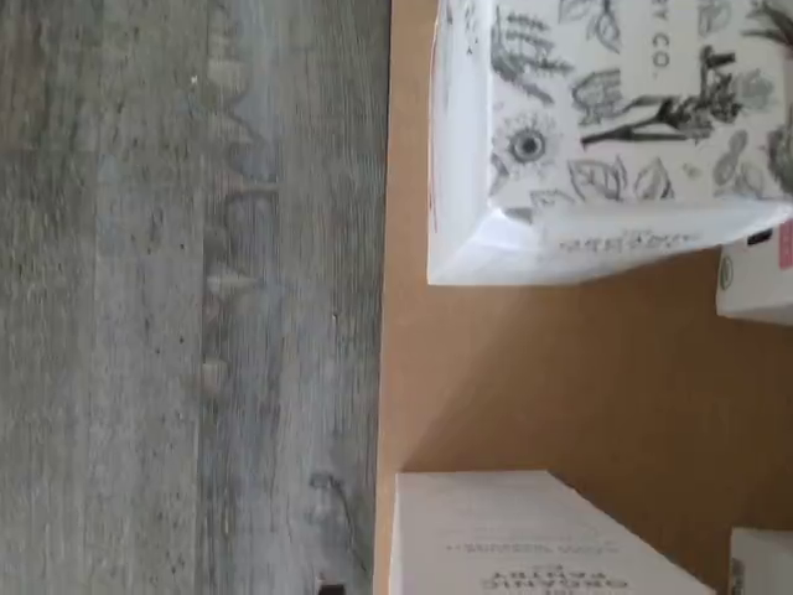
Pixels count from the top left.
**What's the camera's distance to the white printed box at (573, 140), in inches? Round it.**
6

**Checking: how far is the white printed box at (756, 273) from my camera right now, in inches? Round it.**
11

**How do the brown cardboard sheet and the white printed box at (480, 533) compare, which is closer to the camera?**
white printed box

